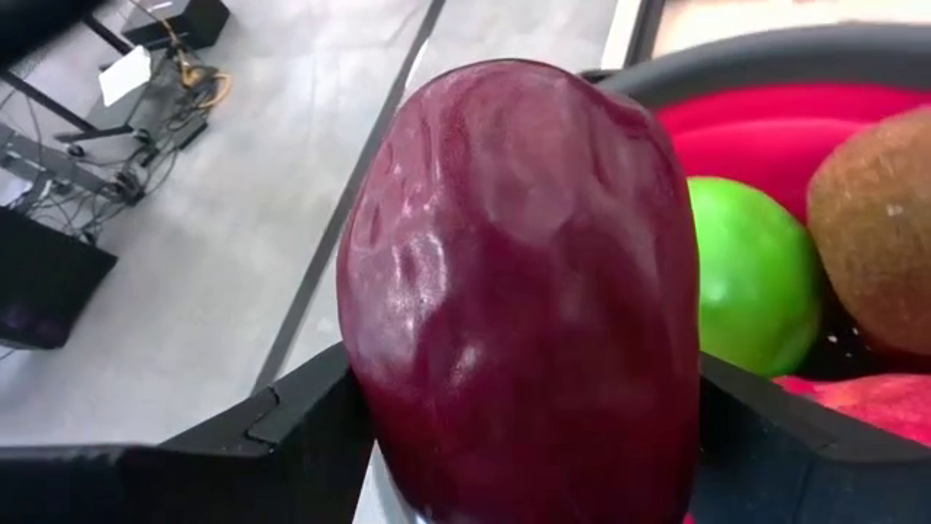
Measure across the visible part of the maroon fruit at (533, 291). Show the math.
Physical span ≈ 5.9 cm
Opposite edges: (338, 291), (696, 291)
Span in the image = 696 - 338 = 358 px
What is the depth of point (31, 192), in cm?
210.9
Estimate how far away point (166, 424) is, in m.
1.642
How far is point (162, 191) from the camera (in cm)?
226.1
